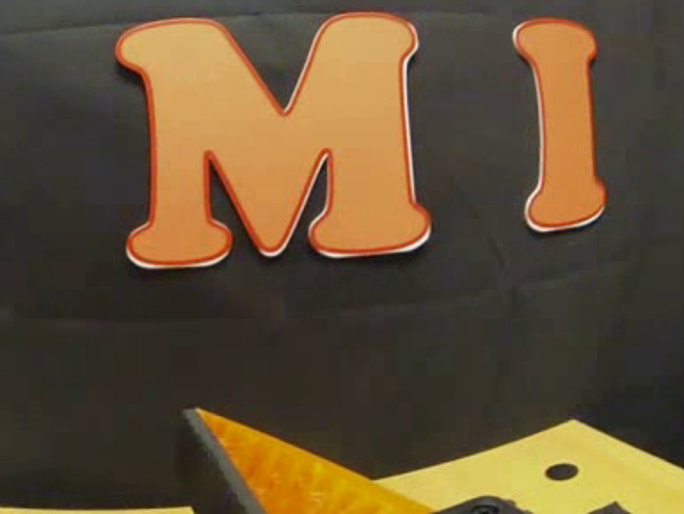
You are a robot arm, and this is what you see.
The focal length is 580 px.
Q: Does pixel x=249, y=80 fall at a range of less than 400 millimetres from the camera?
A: no
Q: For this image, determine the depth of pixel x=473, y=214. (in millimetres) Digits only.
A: 657
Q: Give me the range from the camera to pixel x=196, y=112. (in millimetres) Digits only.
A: 612
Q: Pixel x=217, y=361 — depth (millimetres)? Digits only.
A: 670
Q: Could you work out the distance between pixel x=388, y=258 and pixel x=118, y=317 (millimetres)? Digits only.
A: 325
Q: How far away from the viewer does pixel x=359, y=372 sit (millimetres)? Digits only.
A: 683
